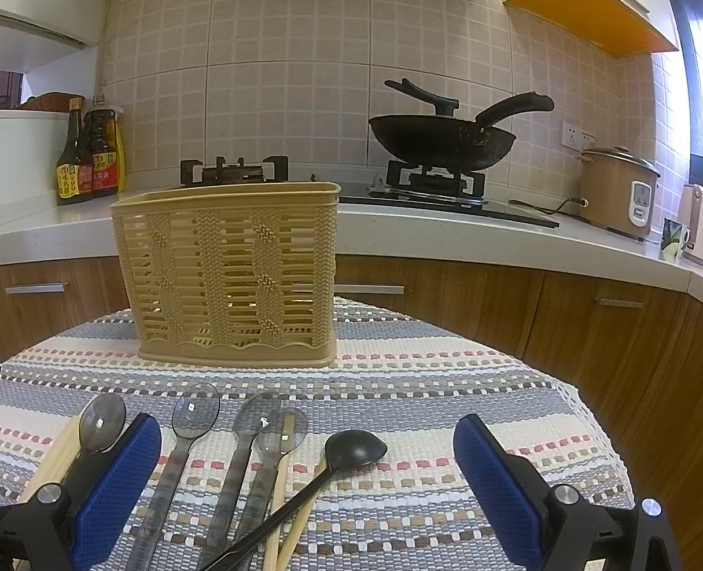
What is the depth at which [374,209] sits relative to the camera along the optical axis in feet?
1.45

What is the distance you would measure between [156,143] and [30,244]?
24.59 inches

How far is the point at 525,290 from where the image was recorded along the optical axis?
0.49 m

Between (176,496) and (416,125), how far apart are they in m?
0.64

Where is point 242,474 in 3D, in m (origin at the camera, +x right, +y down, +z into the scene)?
(-0.064, 0.113, 0.185)

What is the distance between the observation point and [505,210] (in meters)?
0.64

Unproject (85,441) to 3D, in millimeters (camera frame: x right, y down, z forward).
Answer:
(-174, 100, 169)

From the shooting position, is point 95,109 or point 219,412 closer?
point 219,412

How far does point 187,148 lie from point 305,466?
0.95m

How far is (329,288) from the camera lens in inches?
10.94

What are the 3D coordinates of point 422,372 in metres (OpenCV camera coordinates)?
(0.062, 0.074, 0.296)

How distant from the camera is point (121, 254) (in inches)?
9.82

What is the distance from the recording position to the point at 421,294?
18.44 inches

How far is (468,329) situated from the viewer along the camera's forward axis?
1.644 feet

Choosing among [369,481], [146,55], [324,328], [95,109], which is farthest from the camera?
[146,55]

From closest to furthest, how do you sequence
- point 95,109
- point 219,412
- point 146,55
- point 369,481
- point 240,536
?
point 240,536
point 369,481
point 219,412
point 95,109
point 146,55

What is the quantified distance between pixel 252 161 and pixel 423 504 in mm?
940

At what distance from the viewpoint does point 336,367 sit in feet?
0.98

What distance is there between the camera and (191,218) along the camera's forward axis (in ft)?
0.79

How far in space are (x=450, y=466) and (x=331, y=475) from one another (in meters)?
0.08

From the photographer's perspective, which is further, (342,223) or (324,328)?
(342,223)

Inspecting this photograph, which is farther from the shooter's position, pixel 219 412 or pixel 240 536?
pixel 219 412

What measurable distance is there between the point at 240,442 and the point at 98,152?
2.857 feet
